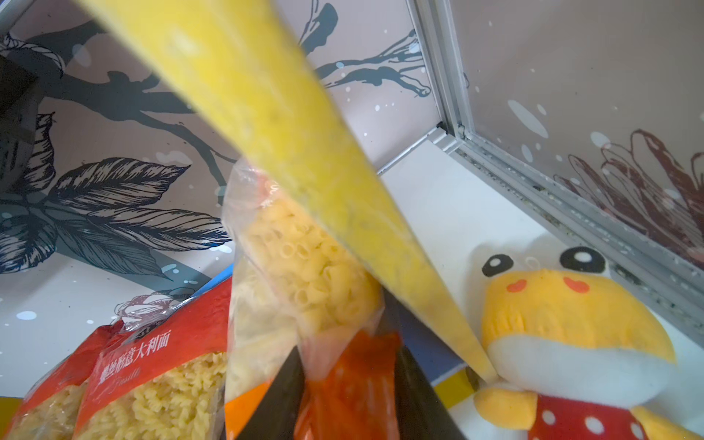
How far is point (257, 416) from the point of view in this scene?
62 mm

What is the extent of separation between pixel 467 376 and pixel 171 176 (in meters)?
0.466

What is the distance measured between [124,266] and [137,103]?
286 millimetres

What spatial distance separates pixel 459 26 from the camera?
12.87 inches

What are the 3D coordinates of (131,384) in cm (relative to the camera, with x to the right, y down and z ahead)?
(-16.8, 12.1, 18.9)

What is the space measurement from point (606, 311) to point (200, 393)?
0.287 metres

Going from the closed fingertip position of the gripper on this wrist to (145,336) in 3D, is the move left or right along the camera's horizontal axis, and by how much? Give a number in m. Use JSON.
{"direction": "left", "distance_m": 0.183}

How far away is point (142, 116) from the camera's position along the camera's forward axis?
330 mm

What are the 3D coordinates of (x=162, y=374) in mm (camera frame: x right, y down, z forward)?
(-139, 110, 183)

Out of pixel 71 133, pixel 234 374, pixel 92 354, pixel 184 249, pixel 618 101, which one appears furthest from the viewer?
pixel 184 249

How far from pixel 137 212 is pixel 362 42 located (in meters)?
0.431

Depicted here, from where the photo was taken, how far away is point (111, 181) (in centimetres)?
36.4

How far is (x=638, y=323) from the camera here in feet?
0.525

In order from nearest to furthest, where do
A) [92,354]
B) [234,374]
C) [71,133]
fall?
1. [234,374]
2. [92,354]
3. [71,133]

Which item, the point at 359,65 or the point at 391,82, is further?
the point at 391,82

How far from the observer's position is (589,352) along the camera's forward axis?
159 mm

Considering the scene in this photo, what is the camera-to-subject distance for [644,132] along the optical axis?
0.208 metres

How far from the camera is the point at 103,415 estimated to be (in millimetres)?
187

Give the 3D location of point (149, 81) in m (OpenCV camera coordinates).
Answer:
(-0.254, -0.159, 0.311)

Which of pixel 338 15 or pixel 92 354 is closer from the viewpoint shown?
pixel 92 354

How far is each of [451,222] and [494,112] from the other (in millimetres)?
174

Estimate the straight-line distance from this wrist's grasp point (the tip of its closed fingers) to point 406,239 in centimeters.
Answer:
6.4

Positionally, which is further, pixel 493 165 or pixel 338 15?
pixel 493 165

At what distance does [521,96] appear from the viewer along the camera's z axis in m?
0.305

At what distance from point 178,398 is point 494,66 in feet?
1.477

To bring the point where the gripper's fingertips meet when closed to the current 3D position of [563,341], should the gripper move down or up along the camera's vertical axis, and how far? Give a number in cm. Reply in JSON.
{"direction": "down", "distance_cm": 2.8}

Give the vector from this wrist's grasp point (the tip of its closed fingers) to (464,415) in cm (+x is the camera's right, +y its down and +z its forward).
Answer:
(10.9, 12.7, 14.0)
